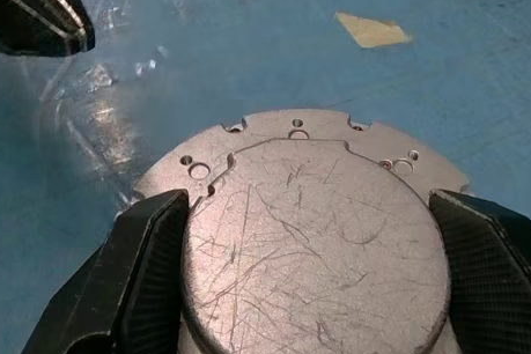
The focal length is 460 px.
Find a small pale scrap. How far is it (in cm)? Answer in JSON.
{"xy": [370, 34], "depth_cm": 20.7}
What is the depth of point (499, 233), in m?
0.076
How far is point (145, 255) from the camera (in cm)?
7.4
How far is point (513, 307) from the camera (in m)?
0.070
